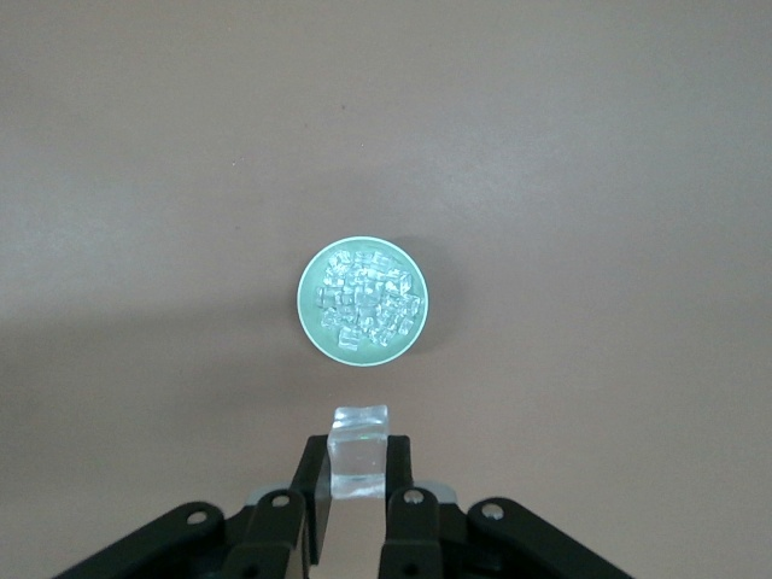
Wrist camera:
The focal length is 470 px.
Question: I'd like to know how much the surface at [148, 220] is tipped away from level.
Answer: About 0°

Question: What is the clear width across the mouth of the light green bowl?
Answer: About 13 cm

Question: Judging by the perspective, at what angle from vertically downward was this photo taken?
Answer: About 8°

